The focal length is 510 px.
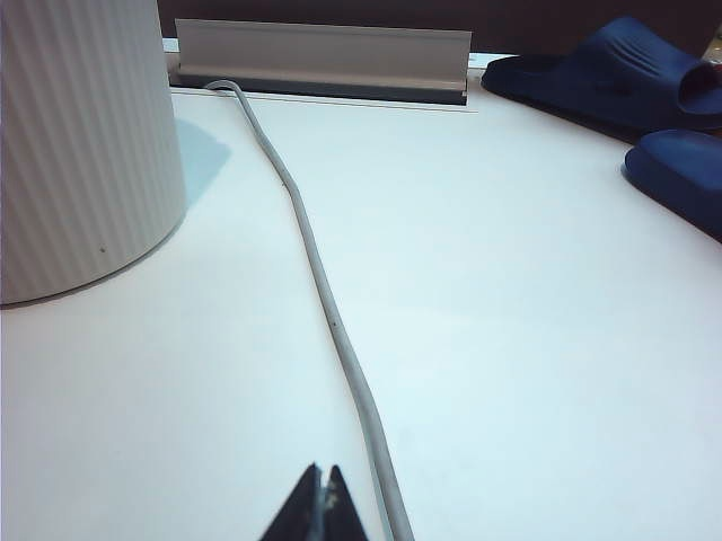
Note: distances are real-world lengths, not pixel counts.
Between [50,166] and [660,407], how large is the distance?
1.041 ft

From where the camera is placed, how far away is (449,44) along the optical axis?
622mm

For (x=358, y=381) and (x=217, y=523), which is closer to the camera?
(x=217, y=523)

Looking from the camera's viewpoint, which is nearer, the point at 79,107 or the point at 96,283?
the point at 79,107

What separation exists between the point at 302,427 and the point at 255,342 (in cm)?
6.2

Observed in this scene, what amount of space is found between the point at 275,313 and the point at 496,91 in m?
0.441

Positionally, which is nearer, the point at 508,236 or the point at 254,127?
the point at 508,236

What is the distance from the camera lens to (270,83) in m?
0.626

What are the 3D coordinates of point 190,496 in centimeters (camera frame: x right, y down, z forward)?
(-7.1, 9.1, 20.6)

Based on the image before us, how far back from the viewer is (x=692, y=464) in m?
0.219

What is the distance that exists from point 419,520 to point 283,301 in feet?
0.482

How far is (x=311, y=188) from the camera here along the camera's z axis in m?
0.413

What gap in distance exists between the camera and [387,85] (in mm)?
626

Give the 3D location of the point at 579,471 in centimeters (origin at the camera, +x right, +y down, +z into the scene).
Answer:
(8.9, 8.5, 21.6)

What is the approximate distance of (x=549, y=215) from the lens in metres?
0.383

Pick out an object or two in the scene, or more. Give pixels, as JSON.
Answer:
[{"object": "grey cable", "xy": [327, 306]}]

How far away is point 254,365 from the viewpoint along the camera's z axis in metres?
0.261

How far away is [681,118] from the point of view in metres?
0.446
